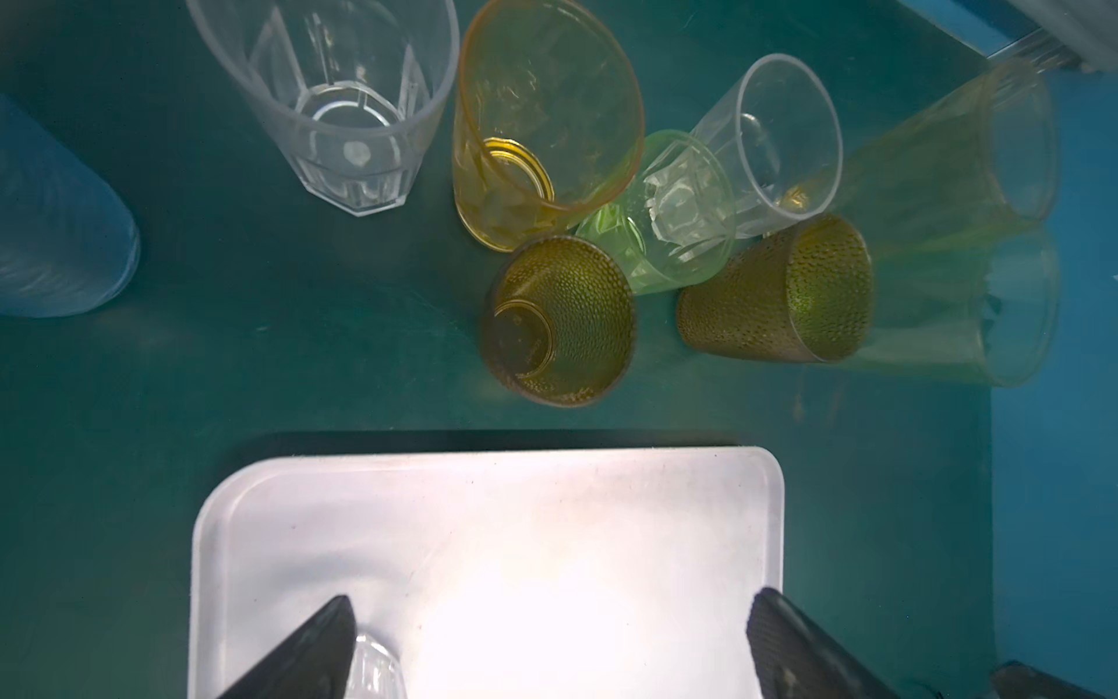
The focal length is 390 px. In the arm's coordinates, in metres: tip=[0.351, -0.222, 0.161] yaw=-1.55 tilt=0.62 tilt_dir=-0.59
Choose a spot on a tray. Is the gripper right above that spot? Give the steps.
Tray: pixel (484, 514)
Going straight down, the gripper lands at: (454, 483)
Error right in the image ≈ 0.018 m
Error up in the image ≈ -0.019 m
Image right, in the arm's axes = (cos(yaw), sin(yaw)) = (cos(-1.55), sin(-1.55)) = (0.021, -1.000)
Image up, in the arm's axes = (-sin(yaw), cos(yaw)) = (1.000, 0.021)
Move = error right · image right + error up · image up = 0.018 · (0.021, -1.000) + (-0.019) · (1.000, 0.021) = (-0.019, -0.018) m
Target = tip + move = (0.351, -0.222) + (-0.019, -0.018) = (0.332, -0.240) m
Length of the move = √((-0.019)² + (-0.018)²) = 0.026 m
Lined up (within 0.02 m)? 0.026 ≥ 0.02, so no
